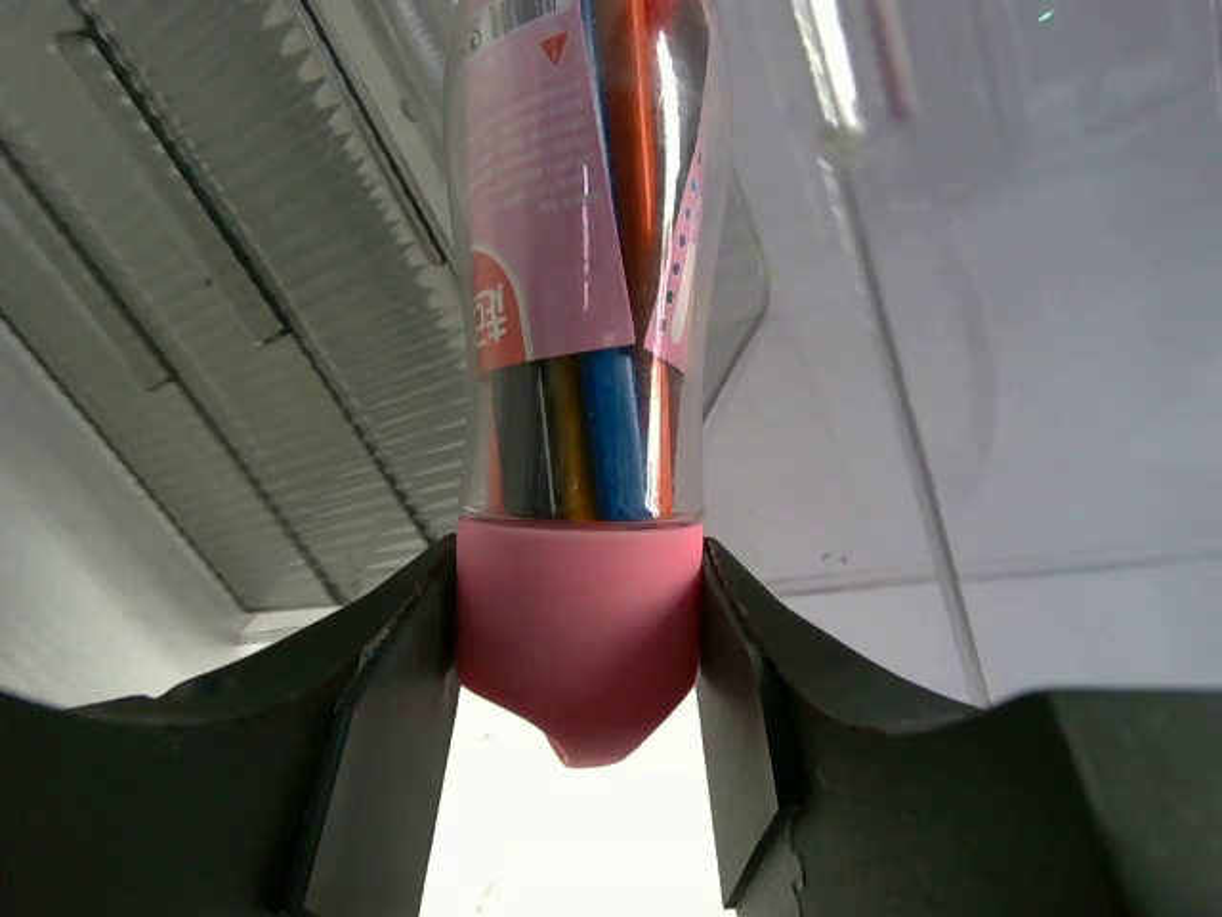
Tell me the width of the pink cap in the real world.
4 cm
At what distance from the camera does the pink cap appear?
11 cm
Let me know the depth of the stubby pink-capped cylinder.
11 cm
